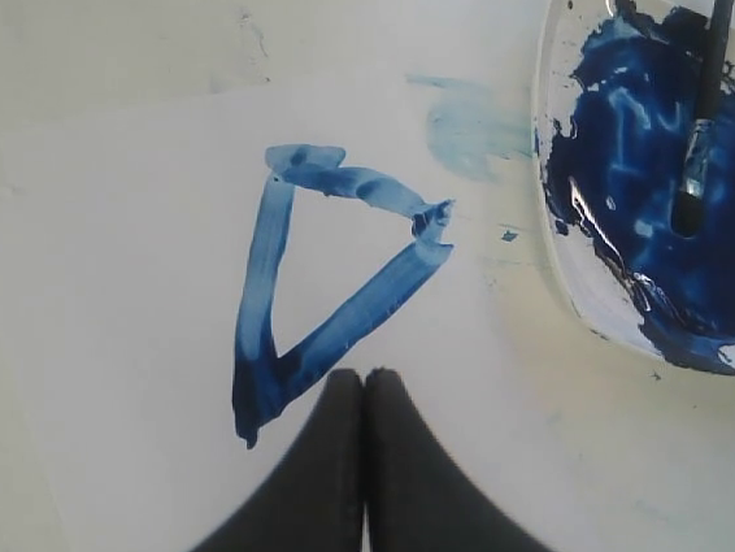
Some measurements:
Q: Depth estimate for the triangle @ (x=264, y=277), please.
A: 265 millimeters.
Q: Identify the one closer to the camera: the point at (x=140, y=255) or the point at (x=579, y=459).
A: The point at (x=140, y=255).
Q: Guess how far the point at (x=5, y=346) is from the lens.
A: 237 millimeters.
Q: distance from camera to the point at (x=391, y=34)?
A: 332 millimeters.
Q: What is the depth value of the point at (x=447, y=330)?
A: 296 millimeters.
